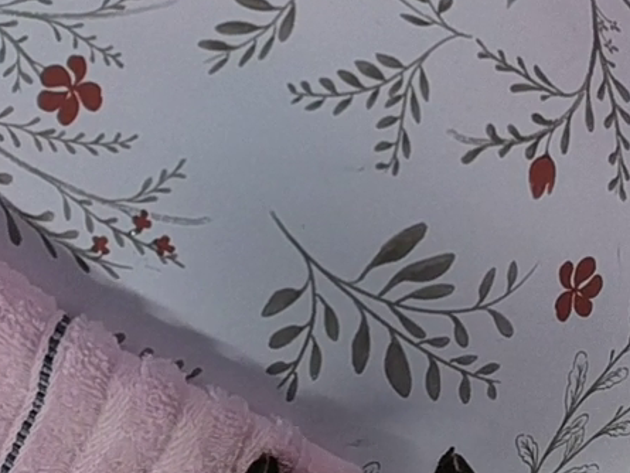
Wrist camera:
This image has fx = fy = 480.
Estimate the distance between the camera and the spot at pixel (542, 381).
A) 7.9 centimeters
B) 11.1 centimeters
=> B) 11.1 centimeters
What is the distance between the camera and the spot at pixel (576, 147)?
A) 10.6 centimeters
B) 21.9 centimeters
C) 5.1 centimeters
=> A) 10.6 centimeters
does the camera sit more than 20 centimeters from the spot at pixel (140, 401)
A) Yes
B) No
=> B) No
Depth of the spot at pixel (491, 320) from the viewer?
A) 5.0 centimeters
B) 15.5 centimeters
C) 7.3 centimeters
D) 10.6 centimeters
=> D) 10.6 centimeters
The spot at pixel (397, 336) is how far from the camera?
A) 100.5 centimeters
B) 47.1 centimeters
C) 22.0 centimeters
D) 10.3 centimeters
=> D) 10.3 centimeters
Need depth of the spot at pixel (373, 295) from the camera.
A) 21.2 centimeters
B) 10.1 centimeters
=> B) 10.1 centimeters
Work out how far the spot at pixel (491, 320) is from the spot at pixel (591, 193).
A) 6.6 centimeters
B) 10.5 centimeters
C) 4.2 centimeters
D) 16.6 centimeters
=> C) 4.2 centimeters
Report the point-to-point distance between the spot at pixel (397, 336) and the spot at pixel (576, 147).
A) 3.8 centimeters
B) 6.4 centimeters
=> B) 6.4 centimeters
